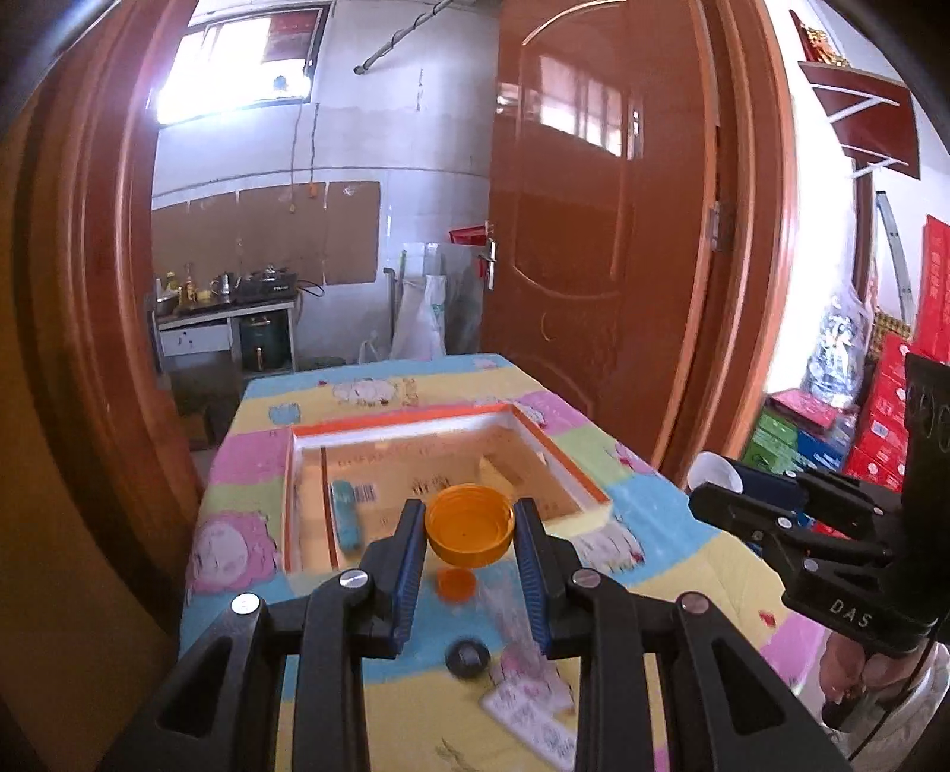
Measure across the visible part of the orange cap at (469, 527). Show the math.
Real size ≈ 2.9 cm
Opposite edges: (469, 483), (469, 568)
Size in pixels = 568 - 483 = 85 px
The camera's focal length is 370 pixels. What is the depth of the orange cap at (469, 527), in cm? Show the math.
Depth = focal length · real size / size in pixels = 370 · 2.9 / 85 = 12.6 cm
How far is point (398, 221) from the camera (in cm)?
204.4
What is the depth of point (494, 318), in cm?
126.3
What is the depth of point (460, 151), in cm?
195.7
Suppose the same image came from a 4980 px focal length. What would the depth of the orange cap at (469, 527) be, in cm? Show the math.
Depth = focal length · real size / size in pixels = 4980 · 2.9 / 85 = 169.9 cm
